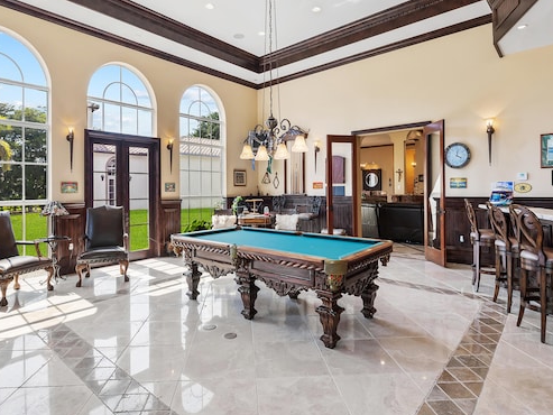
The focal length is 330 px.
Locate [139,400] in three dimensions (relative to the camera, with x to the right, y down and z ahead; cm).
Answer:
(-88, 123, 213)

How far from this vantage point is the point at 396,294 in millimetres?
4325

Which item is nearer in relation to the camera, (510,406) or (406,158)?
(510,406)

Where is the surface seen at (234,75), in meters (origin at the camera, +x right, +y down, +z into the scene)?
(-1.02, -3.18, 7.73)

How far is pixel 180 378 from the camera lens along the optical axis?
2.38 metres

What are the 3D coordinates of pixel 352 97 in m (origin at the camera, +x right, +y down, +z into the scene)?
(1.59, -2.34, 6.97)

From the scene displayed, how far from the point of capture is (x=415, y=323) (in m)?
3.43

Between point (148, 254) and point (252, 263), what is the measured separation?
385cm

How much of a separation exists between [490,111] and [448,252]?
2454mm

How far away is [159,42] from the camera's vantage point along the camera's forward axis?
5805mm

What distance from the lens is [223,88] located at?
760 centimetres

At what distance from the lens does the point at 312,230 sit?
7680 millimetres

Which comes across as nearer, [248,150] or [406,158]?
[248,150]

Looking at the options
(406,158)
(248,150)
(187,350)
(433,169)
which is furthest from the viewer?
(406,158)

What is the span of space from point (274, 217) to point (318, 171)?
5.11 ft

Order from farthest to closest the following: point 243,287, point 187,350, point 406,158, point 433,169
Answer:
point 406,158 > point 433,169 > point 243,287 > point 187,350

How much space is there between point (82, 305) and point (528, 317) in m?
4.81

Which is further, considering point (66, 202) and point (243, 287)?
point (66, 202)

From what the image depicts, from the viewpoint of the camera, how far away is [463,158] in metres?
5.79

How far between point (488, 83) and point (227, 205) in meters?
5.54

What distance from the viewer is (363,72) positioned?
678 centimetres

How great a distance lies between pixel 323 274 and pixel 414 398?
988 millimetres

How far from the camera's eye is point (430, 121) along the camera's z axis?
6087mm
